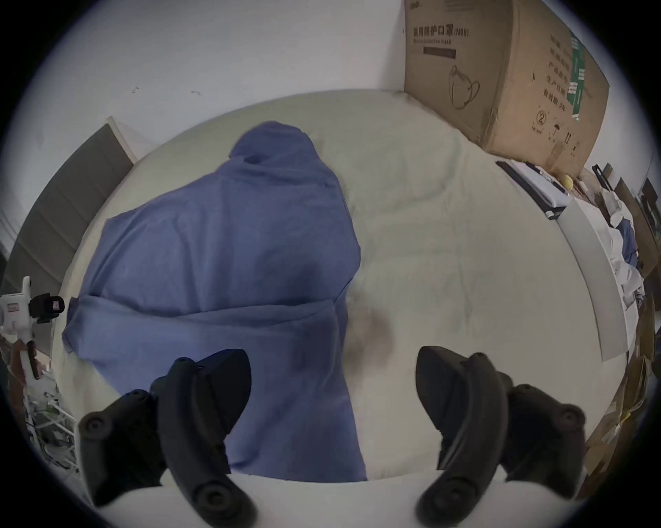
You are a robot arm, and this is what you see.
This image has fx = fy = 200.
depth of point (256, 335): 178 mm
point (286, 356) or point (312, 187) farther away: point (312, 187)
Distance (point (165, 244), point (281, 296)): 206 mm
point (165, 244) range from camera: 214 mm
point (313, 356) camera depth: 137 mm
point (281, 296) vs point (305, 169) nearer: point (281, 296)
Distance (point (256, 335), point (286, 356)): 53 mm
